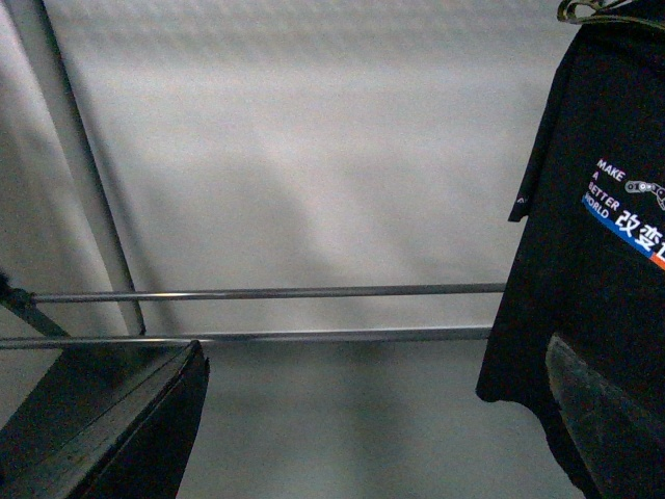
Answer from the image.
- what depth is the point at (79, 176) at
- Roughly 1.237 m.
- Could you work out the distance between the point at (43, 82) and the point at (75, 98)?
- Best guess: 0.087 m.
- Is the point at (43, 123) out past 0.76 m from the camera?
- Yes
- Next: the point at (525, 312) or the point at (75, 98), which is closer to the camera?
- The point at (525, 312) is the nearer one.
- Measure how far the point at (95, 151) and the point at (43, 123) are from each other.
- Around 0.146 m, point to point.
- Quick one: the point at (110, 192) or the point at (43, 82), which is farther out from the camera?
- The point at (110, 192) is the farther one.
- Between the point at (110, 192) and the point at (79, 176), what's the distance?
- They're about 0.101 m apart.
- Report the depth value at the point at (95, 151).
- That's 1.245 m.
